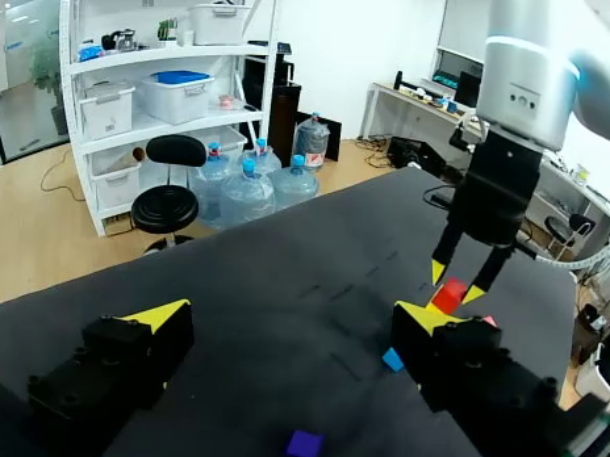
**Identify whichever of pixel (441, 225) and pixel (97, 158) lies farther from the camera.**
pixel (97, 158)

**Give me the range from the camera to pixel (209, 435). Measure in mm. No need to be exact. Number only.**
227

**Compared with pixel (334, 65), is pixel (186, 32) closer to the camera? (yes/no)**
yes

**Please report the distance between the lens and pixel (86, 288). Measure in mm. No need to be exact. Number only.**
321

